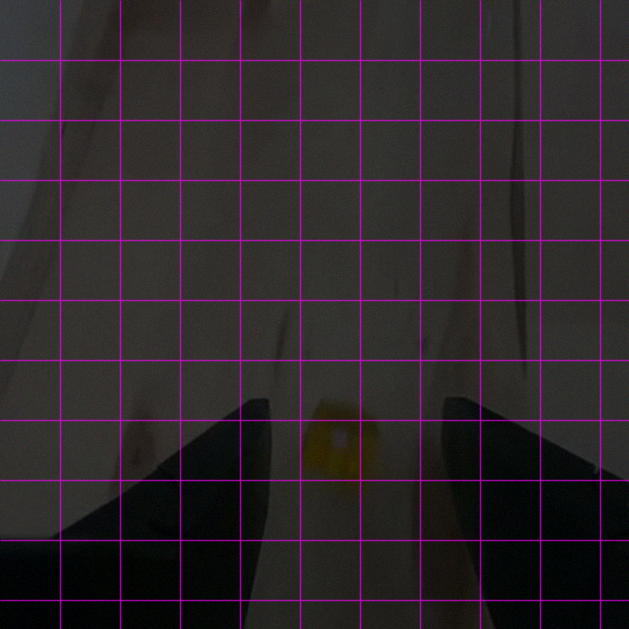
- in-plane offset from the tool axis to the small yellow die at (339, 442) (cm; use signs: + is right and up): (-0.4, -1.1)
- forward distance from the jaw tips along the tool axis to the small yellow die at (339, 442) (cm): 0.9
